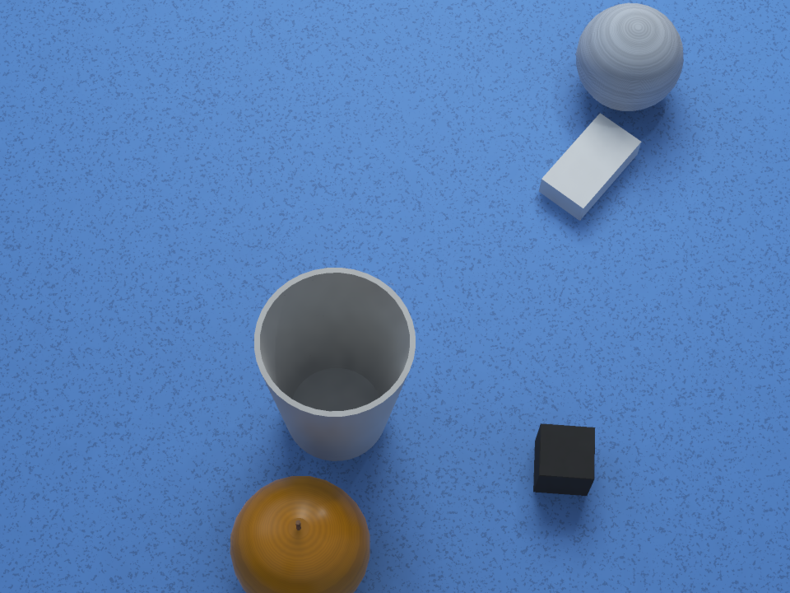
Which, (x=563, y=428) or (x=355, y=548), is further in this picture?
(x=563, y=428)

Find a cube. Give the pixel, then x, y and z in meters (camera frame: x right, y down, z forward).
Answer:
(564,459), at (0.094, 0.091, 0.901)

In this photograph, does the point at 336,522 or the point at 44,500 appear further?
the point at 44,500

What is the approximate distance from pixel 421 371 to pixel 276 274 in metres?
0.107

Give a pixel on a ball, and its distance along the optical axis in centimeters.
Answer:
[629,57], 97.6 centimeters

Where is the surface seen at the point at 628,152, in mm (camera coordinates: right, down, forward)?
(145, -89, 1000)

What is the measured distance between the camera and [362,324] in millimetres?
898

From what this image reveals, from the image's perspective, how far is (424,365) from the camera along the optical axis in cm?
95.5

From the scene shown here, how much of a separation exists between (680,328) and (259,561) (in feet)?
0.981

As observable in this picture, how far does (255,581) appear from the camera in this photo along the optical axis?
0.846 meters

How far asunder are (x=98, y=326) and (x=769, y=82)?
1.491ft

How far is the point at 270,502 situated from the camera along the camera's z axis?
85.1 centimetres

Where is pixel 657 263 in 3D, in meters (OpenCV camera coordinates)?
(0.160, -0.020, 0.987)

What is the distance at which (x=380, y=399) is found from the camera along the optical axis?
83.0 centimetres

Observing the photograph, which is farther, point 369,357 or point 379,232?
point 379,232

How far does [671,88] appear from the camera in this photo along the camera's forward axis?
1.002m

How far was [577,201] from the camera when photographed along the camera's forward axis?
0.985 m

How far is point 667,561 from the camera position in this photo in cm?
91.0

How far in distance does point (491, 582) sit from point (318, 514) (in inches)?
4.70
